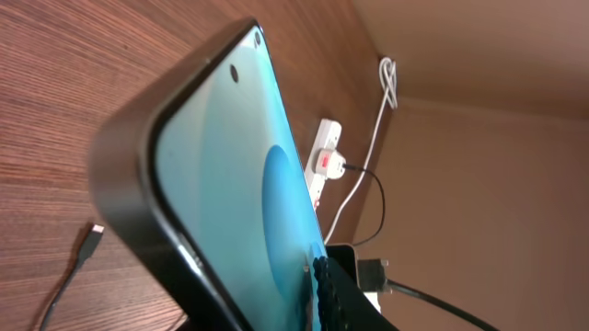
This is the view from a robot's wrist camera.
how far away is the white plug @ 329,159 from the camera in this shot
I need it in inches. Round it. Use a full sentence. The depth of the white plug @ 329,159 is 20 inches.
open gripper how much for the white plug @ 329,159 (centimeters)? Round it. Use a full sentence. The estimated width of the white plug @ 329,159 is 5 centimeters.
